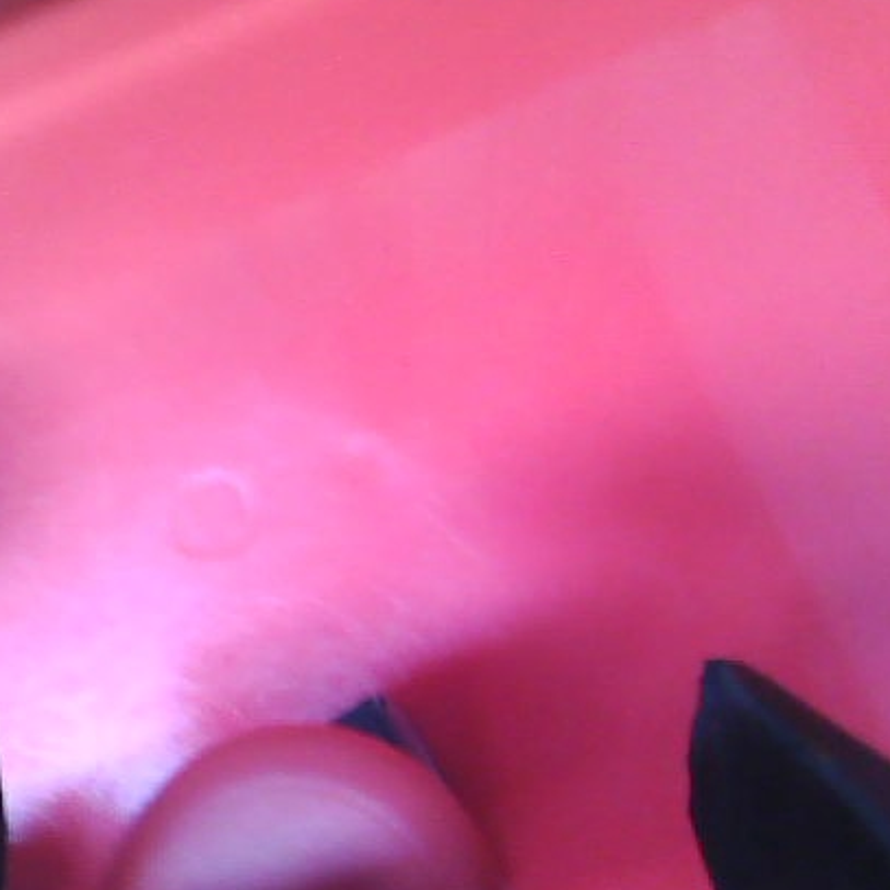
> What would it take, sideways and vertically, for the arm to point at the tray near 517,298?
A: 1.1 inches left, 1.3 inches down B: 1.1 inches left, 1.3 inches up C: 1.1 inches right, 1.3 inches up D: 1.1 inches right, 1.3 inches down
C
> What's the distance from my viewpoint to the tray near 517,298?
A: 3.9 inches B: 1.2 inches C: 2.1 inches D: 7.1 inches
D
